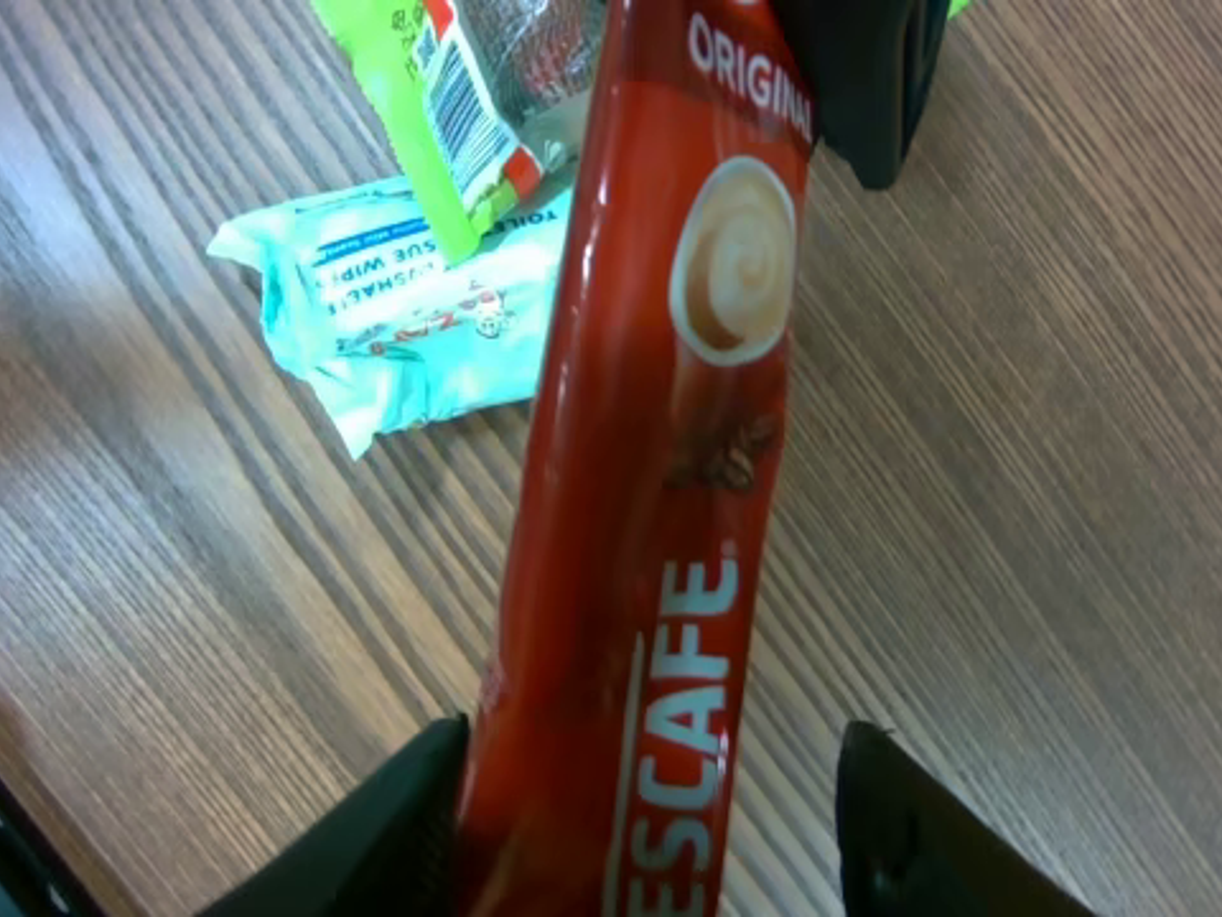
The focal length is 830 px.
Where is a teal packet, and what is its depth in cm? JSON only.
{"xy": [411, 334], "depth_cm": 19.7}
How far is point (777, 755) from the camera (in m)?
0.237
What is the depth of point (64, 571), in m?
0.235
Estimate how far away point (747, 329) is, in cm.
7.7
